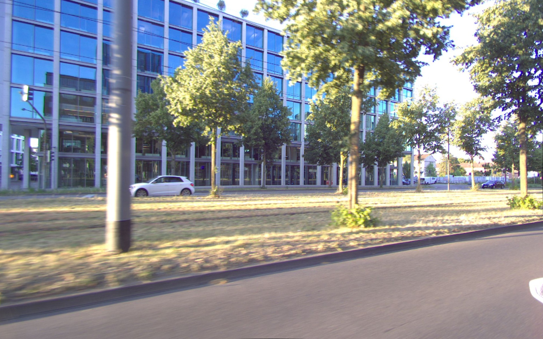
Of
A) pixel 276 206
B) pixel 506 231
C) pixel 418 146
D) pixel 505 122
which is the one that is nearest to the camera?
pixel 506 231

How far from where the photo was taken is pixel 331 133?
2113 cm

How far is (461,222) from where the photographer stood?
24.9 feet

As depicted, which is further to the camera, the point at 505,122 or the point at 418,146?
the point at 505,122

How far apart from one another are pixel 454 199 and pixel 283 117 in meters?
19.6

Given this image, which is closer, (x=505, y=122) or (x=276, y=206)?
(x=276, y=206)

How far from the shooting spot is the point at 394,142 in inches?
1691

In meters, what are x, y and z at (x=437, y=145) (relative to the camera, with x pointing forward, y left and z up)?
(27.60, -16.29, 2.52)

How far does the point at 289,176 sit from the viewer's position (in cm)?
5133

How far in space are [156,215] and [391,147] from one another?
124ft

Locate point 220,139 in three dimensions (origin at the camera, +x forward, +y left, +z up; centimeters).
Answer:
(4312, 825, 480)

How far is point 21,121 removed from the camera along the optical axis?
30105mm

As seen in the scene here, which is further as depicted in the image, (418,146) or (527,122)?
(418,146)

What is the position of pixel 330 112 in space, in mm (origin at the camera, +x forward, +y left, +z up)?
(21118, -4284, 4295)

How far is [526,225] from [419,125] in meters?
19.7

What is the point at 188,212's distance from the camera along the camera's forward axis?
9.28 meters

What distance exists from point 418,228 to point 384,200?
8.68m

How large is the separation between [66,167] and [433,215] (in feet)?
127

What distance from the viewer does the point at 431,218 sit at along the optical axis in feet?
27.3

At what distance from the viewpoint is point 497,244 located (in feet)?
20.2

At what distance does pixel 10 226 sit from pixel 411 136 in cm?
2857

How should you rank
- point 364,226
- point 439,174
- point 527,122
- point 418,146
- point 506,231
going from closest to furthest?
point 364,226 → point 506,231 → point 527,122 → point 418,146 → point 439,174

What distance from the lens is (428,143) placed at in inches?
1108
